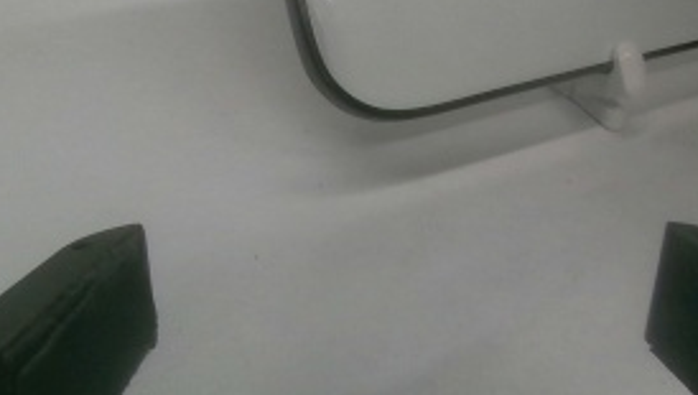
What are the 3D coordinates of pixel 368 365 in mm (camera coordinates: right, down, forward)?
(6, 49, 159)

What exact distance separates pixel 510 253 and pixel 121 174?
0.472ft

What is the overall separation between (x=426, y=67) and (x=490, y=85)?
0.027 metres

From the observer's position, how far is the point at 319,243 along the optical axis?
0.188m

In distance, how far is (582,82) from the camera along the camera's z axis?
0.240 meters

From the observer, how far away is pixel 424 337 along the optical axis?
166 millimetres

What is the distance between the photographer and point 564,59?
212 millimetres

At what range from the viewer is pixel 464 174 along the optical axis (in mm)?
216

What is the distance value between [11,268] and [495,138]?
184mm

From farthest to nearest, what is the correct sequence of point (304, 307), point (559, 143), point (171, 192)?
point (559, 143) → point (171, 192) → point (304, 307)

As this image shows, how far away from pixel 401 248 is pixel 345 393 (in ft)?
0.182

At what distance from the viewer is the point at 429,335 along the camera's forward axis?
16.7cm

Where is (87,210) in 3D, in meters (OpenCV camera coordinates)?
(-0.091, 0.005, 0.192)

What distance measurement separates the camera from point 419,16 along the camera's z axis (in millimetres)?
187

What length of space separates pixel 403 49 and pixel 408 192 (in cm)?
5.3

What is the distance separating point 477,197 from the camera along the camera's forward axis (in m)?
0.208

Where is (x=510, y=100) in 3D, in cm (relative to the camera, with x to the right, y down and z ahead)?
(7.3, -4.3, 25.1)

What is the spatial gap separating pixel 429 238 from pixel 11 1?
0.248m

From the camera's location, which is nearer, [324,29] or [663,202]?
[324,29]

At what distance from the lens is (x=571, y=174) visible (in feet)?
0.720

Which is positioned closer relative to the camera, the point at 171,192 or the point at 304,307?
the point at 304,307

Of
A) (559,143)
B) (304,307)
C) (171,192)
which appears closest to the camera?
(304,307)

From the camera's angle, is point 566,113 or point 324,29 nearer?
point 324,29
